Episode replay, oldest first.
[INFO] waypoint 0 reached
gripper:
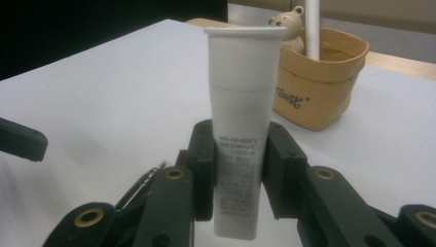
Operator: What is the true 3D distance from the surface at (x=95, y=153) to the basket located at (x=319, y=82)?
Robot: Looks like 22.5 cm.
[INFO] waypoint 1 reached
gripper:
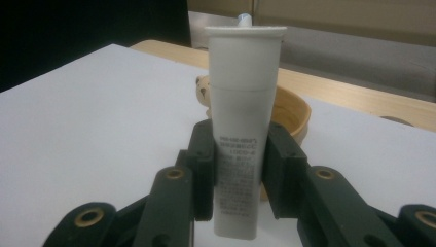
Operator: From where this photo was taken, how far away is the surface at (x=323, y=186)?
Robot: It's 6.4 cm away.
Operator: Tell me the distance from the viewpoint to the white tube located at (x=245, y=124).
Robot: Roughly 7.8 cm from the viewpoint.
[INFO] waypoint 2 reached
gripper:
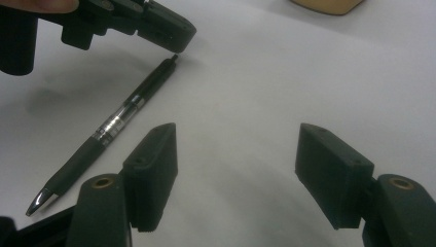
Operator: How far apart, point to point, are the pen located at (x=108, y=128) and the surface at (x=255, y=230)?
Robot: roughly 11.4 cm
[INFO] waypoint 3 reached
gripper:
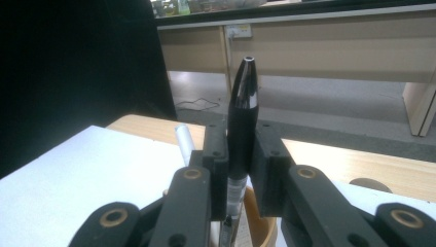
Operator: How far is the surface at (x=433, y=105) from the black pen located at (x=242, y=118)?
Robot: Roughly 163.2 cm.
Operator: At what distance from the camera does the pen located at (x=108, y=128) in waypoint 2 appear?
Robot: Maybe 15.2 cm.
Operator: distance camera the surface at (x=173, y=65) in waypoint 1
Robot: I'd estimate 40.6 cm.
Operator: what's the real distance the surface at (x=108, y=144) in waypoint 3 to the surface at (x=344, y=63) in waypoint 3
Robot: Best guess: 137.4 cm.
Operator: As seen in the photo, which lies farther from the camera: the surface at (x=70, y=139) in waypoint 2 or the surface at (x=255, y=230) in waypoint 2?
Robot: The surface at (x=70, y=139) in waypoint 2 is farther.
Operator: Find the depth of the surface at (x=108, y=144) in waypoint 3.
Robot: That's 43.3 cm.
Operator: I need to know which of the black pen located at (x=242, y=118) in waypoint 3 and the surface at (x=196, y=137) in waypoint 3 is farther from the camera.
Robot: The surface at (x=196, y=137) in waypoint 3 is the more distant one.
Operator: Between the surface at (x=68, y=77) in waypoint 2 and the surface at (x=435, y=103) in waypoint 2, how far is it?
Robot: Somewhere around 28.6 cm.
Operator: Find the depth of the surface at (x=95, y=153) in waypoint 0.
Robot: Maybe 22.9 cm.
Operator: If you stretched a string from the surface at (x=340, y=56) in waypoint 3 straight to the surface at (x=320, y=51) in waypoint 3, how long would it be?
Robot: It comes to 11.6 cm.
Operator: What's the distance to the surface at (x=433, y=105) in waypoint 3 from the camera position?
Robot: I'd estimate 121.7 cm.
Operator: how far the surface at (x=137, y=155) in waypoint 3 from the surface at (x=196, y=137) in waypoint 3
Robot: ~11.6 cm
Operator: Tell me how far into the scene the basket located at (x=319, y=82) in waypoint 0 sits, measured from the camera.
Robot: 19.0 cm or so.
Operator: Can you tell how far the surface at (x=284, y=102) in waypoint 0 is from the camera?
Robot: The depth is 22.7 cm.
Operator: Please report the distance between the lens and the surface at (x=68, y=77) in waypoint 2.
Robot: It's about 20.7 cm away.
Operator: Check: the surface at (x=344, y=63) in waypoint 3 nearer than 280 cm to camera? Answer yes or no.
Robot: yes
